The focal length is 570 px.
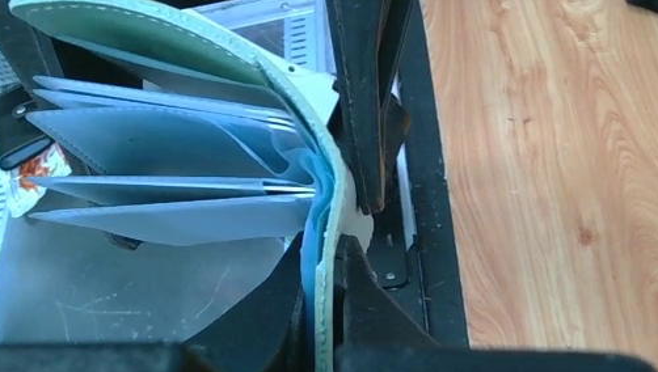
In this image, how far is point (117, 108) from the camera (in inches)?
4.68

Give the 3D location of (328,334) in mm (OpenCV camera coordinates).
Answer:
(0, 22, 85)

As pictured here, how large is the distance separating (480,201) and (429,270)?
8.3 centimetres

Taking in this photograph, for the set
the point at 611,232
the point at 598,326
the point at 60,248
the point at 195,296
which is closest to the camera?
the point at 598,326

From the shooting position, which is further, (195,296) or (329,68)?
(329,68)

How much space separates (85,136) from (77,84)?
11 mm

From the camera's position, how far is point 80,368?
0.034 m

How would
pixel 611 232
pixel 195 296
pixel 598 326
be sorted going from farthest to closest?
pixel 195 296, pixel 611 232, pixel 598 326

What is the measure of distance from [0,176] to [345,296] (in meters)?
0.714

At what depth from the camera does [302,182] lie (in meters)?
0.115

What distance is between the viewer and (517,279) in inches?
19.46

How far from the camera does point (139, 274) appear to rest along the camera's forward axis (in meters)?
0.588

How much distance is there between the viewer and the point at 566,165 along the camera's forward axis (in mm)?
527

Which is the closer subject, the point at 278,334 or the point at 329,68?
the point at 278,334

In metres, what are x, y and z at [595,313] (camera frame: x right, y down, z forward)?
(0.225, 0.108, 0.466)

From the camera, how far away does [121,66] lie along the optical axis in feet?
0.440

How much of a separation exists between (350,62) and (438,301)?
41.6 centimetres

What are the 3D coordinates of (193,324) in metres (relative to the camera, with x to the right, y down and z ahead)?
(-0.130, 0.132, 0.549)

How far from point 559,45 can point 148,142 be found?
22.07 inches

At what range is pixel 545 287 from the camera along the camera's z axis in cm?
48.5

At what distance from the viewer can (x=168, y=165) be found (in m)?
0.127

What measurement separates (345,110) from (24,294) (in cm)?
59.7

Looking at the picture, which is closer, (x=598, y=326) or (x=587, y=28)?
(x=598, y=326)
